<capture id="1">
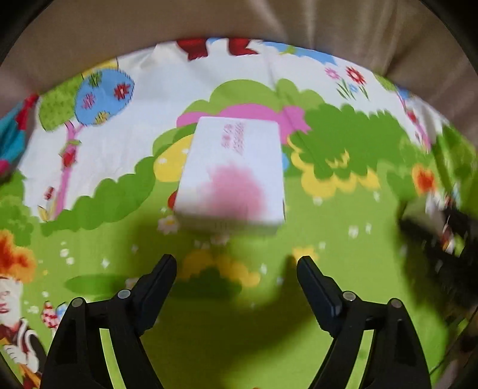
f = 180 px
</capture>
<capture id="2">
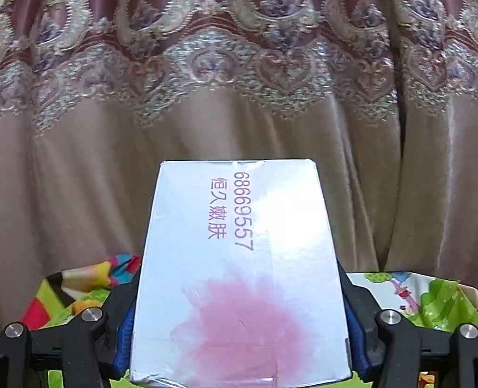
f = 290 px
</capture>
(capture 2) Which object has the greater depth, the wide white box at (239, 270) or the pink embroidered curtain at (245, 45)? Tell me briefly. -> The pink embroidered curtain is farther.
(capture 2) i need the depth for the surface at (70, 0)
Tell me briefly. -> I'd estimate 49.7 cm.
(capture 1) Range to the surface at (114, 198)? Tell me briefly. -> The depth is 13.7 cm.
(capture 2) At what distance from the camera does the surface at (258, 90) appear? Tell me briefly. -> I'd estimate 57.8 cm.
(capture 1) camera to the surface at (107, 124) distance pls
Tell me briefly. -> Roughly 16.7 cm.
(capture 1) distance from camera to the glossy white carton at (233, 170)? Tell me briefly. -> Close to 10.8 cm.
